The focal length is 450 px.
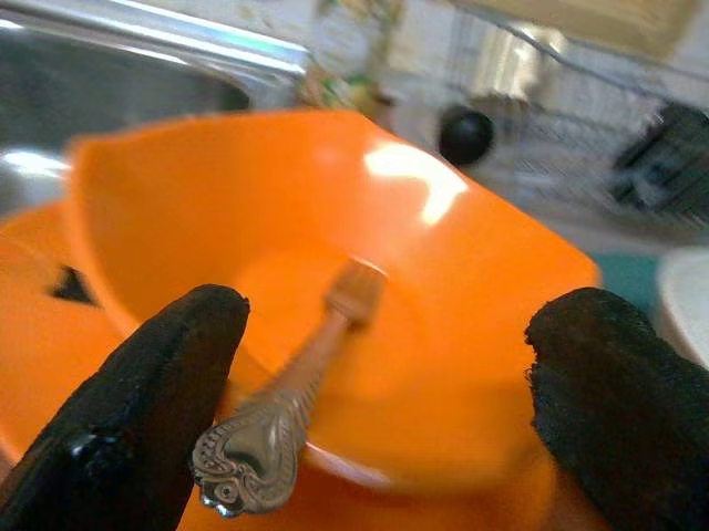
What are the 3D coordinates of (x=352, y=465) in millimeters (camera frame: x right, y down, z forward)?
(0, 45, 97)

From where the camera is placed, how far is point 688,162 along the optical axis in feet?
1.162

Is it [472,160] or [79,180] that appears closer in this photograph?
[79,180]

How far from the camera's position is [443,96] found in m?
0.517

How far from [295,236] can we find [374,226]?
4.3 centimetres

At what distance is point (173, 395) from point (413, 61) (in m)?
0.552

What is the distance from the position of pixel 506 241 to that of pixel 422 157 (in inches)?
2.62

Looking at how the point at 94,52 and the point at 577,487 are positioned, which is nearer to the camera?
the point at 577,487

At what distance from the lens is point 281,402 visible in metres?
0.088

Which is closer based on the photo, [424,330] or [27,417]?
[27,417]

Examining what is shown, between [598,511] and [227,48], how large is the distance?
0.550 metres

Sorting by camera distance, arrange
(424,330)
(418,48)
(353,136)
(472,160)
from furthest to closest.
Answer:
(418,48), (472,160), (353,136), (424,330)

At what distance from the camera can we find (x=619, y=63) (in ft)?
1.799

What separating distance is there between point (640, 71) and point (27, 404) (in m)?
0.680

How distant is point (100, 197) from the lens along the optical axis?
0.482ft

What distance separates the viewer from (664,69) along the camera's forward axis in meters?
0.555

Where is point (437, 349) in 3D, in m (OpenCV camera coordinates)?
(0.036, 0.039, 0.195)

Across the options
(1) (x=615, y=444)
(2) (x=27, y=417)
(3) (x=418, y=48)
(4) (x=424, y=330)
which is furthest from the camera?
(3) (x=418, y=48)

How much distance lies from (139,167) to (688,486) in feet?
0.597

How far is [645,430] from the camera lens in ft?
0.211

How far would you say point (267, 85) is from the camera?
0.465 meters

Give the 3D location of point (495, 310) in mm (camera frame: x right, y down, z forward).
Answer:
(61, 22, 193)

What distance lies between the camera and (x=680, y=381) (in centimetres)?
6.3
